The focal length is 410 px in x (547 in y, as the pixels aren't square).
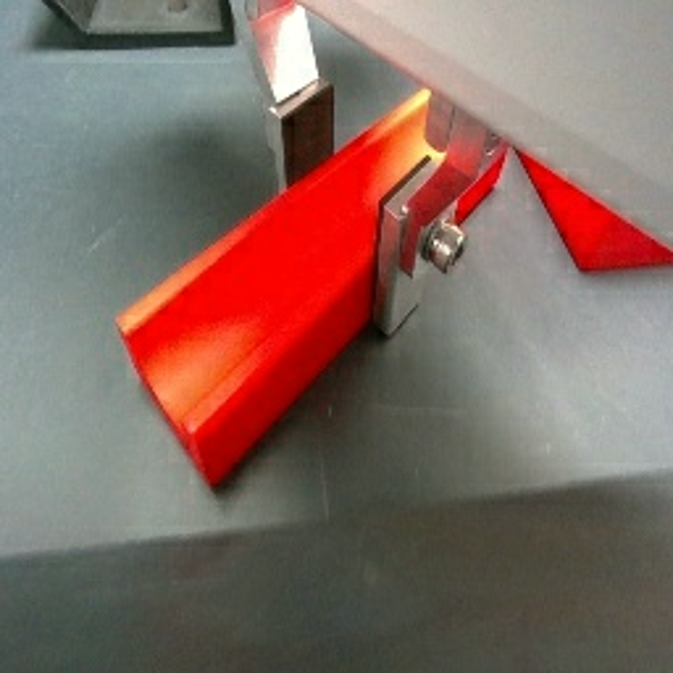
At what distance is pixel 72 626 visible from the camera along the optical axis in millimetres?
80

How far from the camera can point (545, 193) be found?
6.86 inches

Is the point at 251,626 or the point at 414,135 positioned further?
the point at 414,135

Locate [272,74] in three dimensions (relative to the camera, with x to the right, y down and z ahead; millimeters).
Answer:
(-20, -68, 141)

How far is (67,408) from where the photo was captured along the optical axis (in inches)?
4.73

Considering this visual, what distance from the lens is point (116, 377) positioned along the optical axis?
126 mm

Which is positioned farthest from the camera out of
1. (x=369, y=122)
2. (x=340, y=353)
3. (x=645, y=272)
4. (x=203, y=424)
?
(x=369, y=122)

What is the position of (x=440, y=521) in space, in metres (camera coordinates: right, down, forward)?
(0.026, 0.032, 0.095)

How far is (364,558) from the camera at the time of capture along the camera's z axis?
0.288ft

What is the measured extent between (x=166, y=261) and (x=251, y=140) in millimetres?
64

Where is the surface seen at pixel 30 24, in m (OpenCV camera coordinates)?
(-0.167, -0.131, 0.228)

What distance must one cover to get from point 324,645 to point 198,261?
84mm

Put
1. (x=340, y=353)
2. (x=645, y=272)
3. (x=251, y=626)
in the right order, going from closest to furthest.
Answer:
(x=251, y=626) < (x=340, y=353) < (x=645, y=272)

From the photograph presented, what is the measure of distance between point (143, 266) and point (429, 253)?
3.97 inches

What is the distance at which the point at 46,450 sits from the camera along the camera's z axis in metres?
0.114

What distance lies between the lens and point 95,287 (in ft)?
0.466

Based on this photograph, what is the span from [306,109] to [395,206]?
5.7 centimetres

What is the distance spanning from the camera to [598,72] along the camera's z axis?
0.056 metres

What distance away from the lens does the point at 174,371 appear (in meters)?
0.112

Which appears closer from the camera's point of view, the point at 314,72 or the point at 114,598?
the point at 114,598

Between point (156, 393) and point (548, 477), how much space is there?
0.112 metres

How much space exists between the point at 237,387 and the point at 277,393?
0.049 feet
